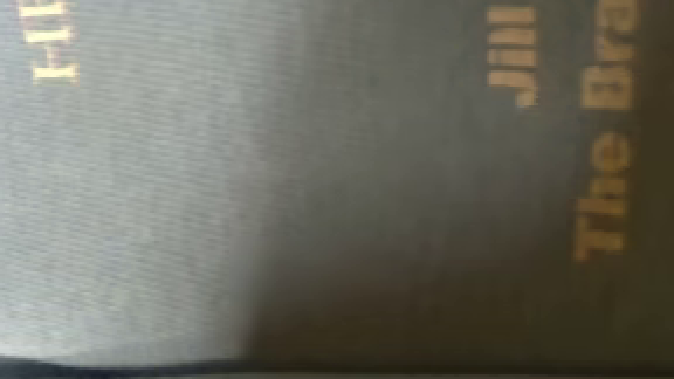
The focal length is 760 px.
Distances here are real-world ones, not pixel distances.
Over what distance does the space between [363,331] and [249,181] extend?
0.070 ft

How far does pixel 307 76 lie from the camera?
81mm

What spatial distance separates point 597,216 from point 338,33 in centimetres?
3.2

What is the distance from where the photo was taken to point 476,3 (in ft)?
0.235

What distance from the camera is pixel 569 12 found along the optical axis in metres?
0.069

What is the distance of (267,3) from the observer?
8.0 cm

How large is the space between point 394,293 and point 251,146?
0.075 ft

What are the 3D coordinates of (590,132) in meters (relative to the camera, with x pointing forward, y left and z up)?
(0.072, -0.024, 0.005)

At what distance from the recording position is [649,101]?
6.9cm

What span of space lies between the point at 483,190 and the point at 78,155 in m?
0.050

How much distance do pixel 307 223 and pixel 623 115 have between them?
0.115 ft

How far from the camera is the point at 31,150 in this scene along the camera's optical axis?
9.7 centimetres

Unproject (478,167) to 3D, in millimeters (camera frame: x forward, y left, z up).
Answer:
(77, -14, 2)

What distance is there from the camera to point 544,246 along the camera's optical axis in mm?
76

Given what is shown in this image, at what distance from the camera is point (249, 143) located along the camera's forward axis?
8.5 cm

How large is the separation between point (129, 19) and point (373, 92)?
3.0cm

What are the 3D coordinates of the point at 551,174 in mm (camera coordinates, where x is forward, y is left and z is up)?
(74, -21, 1)

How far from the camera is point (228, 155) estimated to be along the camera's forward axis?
0.284ft
